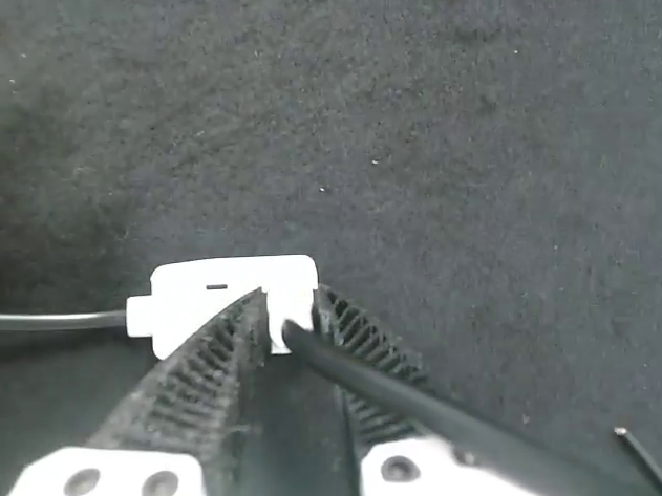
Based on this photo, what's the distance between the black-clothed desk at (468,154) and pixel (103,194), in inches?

5.3 inches

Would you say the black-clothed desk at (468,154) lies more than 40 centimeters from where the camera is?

No

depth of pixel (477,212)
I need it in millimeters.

187 millimeters

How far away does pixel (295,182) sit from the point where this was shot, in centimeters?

16.9 centimeters

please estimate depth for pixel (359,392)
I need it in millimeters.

91 millimeters

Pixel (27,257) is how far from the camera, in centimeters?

14.4 centimeters

